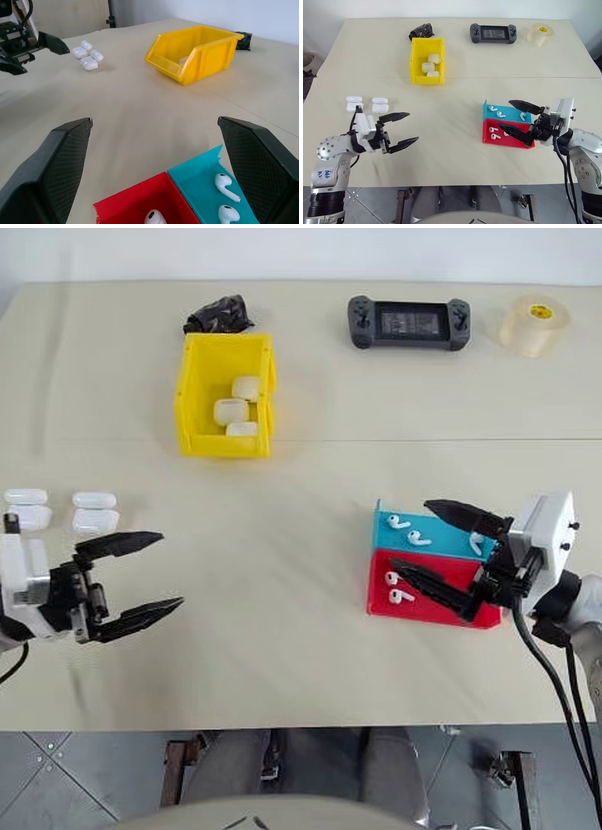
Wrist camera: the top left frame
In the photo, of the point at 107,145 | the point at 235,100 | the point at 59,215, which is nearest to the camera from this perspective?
the point at 59,215

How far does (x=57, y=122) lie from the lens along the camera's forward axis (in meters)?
0.307

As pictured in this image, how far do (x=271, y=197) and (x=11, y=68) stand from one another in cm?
33.2

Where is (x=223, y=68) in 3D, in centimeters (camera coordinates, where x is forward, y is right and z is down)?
(43.6, 18.4, -10.4)

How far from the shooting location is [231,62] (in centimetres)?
48.9

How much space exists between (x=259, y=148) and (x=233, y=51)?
0.412 m

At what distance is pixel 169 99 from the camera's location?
356mm

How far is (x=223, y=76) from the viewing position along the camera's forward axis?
1.394ft

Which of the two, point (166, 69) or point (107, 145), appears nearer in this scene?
point (107, 145)

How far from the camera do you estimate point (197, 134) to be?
276mm

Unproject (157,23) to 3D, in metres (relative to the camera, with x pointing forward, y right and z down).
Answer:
(0.839, 0.049, -0.407)

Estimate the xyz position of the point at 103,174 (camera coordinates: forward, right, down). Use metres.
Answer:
(0.226, -0.052, 0.077)

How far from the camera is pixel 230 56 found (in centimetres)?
41.9

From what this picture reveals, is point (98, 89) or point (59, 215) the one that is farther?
point (98, 89)

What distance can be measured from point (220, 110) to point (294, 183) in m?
0.281

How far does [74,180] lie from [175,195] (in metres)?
0.131

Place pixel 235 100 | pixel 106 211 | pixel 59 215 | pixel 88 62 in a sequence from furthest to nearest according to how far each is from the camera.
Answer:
pixel 88 62, pixel 235 100, pixel 106 211, pixel 59 215

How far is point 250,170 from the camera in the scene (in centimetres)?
7.3

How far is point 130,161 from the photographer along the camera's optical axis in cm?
24.0

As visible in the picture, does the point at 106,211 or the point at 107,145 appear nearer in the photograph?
the point at 106,211

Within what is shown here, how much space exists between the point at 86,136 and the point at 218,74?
1.339 ft

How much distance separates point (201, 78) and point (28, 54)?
13.13 inches

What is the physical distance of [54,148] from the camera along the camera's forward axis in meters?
0.064
